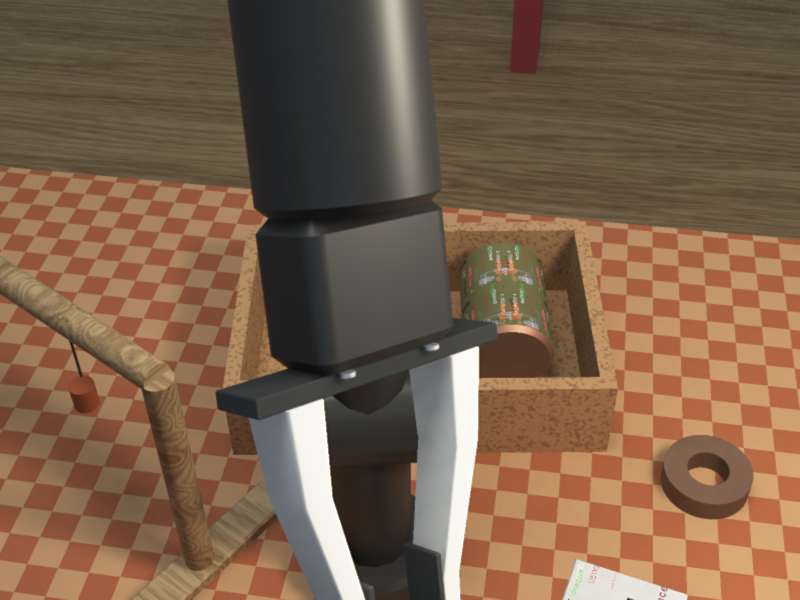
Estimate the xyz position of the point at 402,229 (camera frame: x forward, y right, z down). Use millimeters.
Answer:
(329, 1, -21)

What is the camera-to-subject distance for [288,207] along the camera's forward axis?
0.310 metres

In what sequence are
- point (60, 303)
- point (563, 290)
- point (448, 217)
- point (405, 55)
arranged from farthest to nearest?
1. point (448, 217)
2. point (563, 290)
3. point (60, 303)
4. point (405, 55)

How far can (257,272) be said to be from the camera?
0.968 metres

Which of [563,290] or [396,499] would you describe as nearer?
[396,499]

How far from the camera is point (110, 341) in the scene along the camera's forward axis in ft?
2.279

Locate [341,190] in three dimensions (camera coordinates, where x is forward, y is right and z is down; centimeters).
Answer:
(30.4, -1.6, -3.0)

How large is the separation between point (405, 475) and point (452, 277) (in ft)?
1.057

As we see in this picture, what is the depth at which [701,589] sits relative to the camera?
2.647 feet

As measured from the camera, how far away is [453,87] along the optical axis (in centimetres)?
266.3

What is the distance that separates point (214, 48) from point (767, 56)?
1366mm

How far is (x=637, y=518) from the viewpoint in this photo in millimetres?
852

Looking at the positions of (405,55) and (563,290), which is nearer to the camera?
(405,55)

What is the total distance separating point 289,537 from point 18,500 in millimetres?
604

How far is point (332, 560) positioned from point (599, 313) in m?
0.612

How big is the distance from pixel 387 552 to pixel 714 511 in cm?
25.5

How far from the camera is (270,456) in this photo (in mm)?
323

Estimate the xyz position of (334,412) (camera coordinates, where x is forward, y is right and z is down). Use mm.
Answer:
(675, -39, 68)

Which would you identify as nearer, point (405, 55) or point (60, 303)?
point (405, 55)

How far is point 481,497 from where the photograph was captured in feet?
2.850

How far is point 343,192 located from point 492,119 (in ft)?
7.554

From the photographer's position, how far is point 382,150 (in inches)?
12.01

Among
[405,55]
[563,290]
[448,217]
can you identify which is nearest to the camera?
[405,55]
